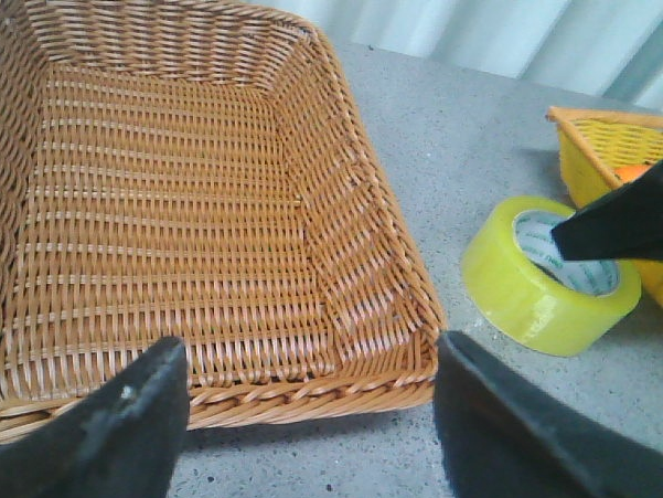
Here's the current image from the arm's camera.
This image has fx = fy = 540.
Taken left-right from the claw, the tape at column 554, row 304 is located 159 mm to the right.
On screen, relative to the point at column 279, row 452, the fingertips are higher.
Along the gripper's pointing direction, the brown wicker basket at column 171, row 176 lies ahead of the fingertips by 251 mm.
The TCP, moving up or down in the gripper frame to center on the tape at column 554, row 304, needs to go 87 mm down.
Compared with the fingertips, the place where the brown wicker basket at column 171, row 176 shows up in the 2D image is higher.
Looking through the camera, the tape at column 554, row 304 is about 350 mm away.
